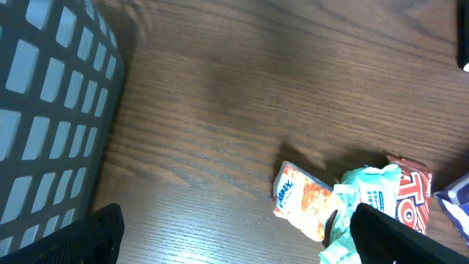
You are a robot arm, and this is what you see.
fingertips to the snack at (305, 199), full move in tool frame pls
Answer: right: 6.3 cm, then down: 7.7 cm, then forward: 9.7 cm
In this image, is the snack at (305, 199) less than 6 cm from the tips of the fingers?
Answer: no
